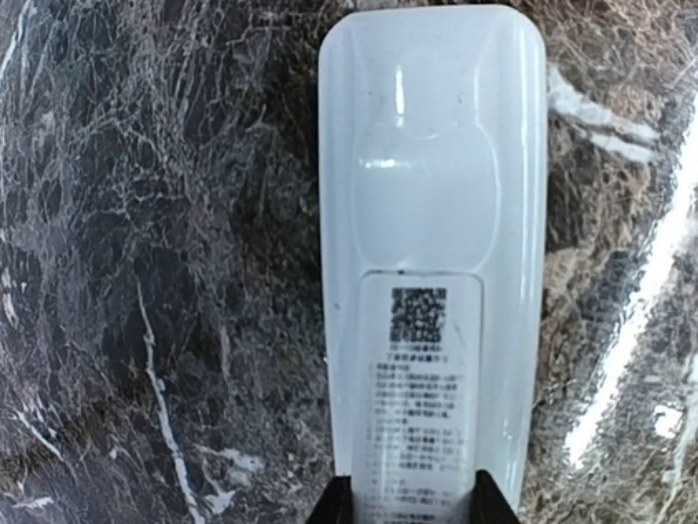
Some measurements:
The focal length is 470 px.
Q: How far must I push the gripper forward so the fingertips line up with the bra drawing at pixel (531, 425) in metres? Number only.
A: bra drawing not found
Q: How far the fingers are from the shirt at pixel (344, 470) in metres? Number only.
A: can't see any shirt
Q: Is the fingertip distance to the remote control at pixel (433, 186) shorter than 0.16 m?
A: yes
